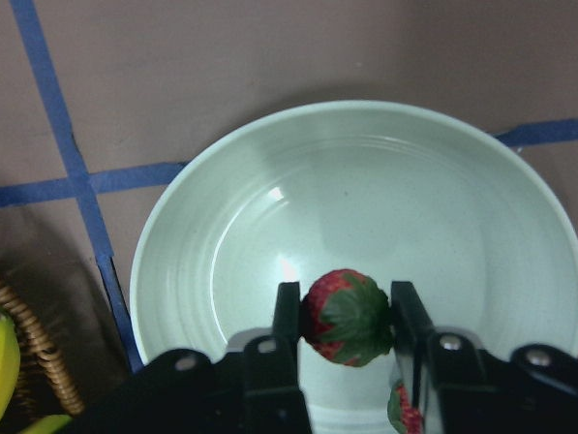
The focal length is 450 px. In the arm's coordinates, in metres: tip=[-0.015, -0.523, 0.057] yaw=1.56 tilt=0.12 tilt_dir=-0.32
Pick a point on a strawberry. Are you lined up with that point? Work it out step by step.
Strawberry: pixel (347, 326)
Where the gripper would land: (347, 309)
Offset right in the image ≈ 0.000 m
Offset up in the image ≈ 0.002 m
Image right, in the arm's axes = (cos(yaw), sin(yaw)) = (cos(1.56), sin(1.56)) = (0.011, 1.000)
Image up, in the arm's axes = (-sin(yaw), cos(yaw)) = (-1.000, 0.011)
Move = offset right * image right + offset up * image up = 0.000 * (0.011, 1.000) + 0.002 * (-1.000, 0.011) = (-0.002, 0.000) m
New position = tip + move = (-0.015, -0.523) + (-0.002, 0.000) = (-0.017, -0.523) m
Distance to move = sqrt((-0.002)^2 + 0.000^2) = 0.002 m
Lined up (within 0.02 m)? 0.002 < 0.02, so yes
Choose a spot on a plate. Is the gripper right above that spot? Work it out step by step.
Plate: pixel (387, 191)
Where the gripper would land: (347, 309)
Offset right in the image ≈ 0.018 m
Offset up in the image ≈ 0.027 m
Image right, in the arm's axes = (cos(yaw), sin(yaw)) = (cos(1.56), sin(1.56)) = (0.011, 1.000)
Image up, in the arm's axes = (-sin(yaw), cos(yaw)) = (-1.000, 0.011)
Move = offset right * image right + offset up * image up = 0.018 * (0.011, 1.000) + 0.027 * (-1.000, 0.011) = (-0.027, 0.018) m
New position = tip + move = (-0.015, -0.523) + (-0.027, 0.018) = (-0.042, -0.505) m
Distance to move = sqrt((-0.027)^2 + 0.018^2) = 0.032 m
Lined up (within 0.02 m)? 0.032 >= 0.02, so no
